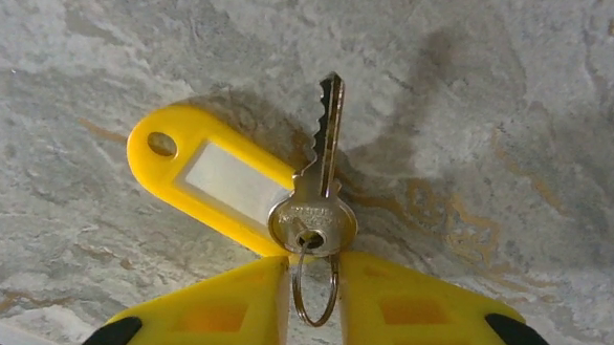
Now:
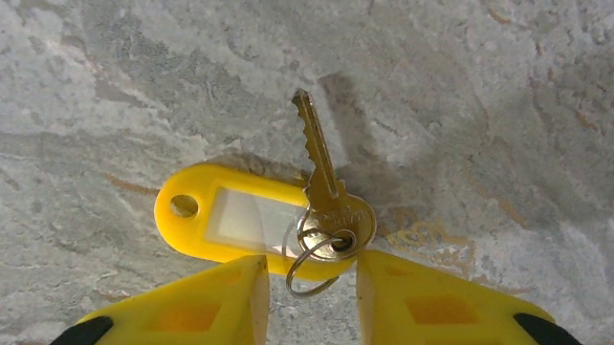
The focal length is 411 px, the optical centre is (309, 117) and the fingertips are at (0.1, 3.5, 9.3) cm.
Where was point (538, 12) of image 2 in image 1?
out of view
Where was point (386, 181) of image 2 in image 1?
[397, 147]
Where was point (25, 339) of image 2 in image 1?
[9, 288]
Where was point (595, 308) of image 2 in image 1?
out of view
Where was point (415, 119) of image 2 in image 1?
[436, 74]
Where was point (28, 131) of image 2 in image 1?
out of view
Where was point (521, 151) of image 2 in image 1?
[564, 121]
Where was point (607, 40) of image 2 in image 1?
out of view
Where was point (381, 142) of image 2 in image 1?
[394, 100]
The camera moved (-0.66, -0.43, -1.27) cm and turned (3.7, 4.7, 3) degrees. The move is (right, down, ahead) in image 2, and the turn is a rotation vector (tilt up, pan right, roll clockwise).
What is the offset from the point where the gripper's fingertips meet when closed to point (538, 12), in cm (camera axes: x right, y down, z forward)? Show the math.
In image 1: out of view, so can't triangulate
Depth ≈ 8.5 cm
Right of the camera = (x - centre x) * depth / focal length = (538 - 309) * 8.5 / 411 = 4.7 cm
Down from the camera = (y - centre y) * depth / focal length = (12 - 117) * 8.5 / 411 = -2.2 cm
Offset = (right, down, depth) - fingertips = (4.7, -2.2, 8.5) - (0.1, 3.5, 9.3) = (4.6, -5.7, -0.8) cm
Would the fingertips close on that exact spot? no
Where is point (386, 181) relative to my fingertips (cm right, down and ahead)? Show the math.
In image 1: (397, 147)
Lens distortion: small
Corrected for the turn = (397, 147) rotated by (-3.7, -4.7, -3) degrees = (365, 169)
Parallax in x = 365 - 386 = -21 px
Pixels from centre = 365 - 309 = 56 px
Depth = (focal length * move right - pixels from centre * move ahead) / parallax = (411 * (-0.66) - 56 * (-1.27)) / (-21) = (-271.26 - (-71.12)) / (-21) = -200.14 / (-21) = 9.5 cm
Right of the camera = (x - centre x) * depth / focal length = (386 - 309) * 9.5 / 411 = 1.8 cm
Down from the camera = (y - centre y) * depth / focal length = (181 - 117) * 9.5 / 411 = 1.5 cm
Offset = (right, down, depth) - fingertips = (1.8, 1.5, 9.5) - (0.1, 3.5, 9.3) = (1.7, -2.0, 0.2) cm
Would the fingertips close on that exact spot? maybe
